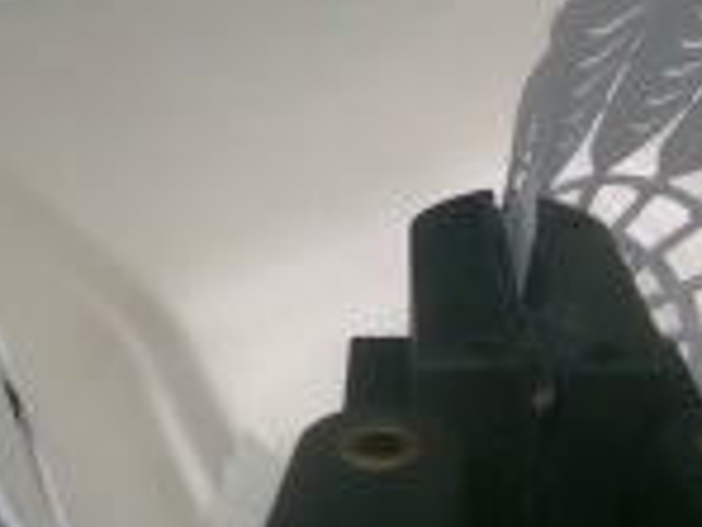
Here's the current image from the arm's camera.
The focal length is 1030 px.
- depth to the open bin at (296, 106): 352 millimetres
- the spot at pixel (614, 296) depth value: 90 millimetres
- depth to the spot at pixel (182, 26): 308 millimetres
